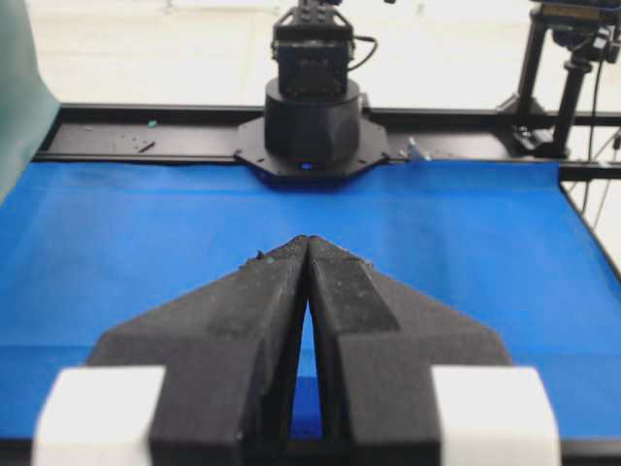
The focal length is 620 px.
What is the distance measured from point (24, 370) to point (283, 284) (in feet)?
1.469

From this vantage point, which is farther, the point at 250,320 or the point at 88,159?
the point at 88,159

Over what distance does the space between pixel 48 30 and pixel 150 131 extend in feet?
10.050

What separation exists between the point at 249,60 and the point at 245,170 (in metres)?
2.502

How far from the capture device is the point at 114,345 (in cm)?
8.8

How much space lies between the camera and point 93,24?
361.8 centimetres

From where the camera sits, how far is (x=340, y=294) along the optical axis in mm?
113

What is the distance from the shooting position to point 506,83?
2696 millimetres

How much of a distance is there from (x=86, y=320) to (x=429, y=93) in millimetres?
2259

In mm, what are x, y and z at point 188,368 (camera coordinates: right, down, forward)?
(-16, 20, 88)

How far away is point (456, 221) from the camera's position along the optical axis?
69.5 cm

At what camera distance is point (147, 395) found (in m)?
0.078

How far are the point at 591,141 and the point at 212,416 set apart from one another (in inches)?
33.00

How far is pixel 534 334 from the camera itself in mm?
542

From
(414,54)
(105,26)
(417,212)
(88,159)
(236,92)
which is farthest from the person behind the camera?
(105,26)

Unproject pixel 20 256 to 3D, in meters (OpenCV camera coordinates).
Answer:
(-0.285, 0.028, 0.629)

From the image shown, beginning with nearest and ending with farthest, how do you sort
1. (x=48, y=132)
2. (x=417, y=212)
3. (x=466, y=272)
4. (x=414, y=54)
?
1. (x=466, y=272)
2. (x=417, y=212)
3. (x=48, y=132)
4. (x=414, y=54)

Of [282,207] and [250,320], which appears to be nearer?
[250,320]

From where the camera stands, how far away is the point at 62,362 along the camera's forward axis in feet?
1.662

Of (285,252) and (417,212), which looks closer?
(285,252)

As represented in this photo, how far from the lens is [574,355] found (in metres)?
0.520

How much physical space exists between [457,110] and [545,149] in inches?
5.92

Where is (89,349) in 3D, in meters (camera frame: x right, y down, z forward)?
(-0.176, 0.102, 0.518)
